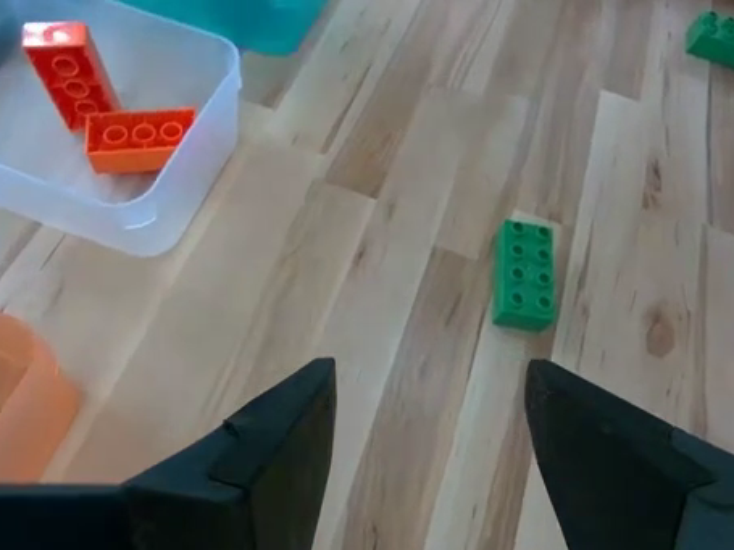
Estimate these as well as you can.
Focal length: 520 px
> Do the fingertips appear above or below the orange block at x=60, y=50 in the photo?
below
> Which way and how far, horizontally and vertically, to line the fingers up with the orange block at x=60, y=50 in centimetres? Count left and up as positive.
(19, 8)
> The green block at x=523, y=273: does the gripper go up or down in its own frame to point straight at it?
down
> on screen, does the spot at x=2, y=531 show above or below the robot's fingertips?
below
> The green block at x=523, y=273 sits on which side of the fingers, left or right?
right
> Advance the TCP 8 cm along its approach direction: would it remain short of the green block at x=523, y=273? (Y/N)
Y
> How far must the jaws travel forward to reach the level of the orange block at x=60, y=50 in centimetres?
22
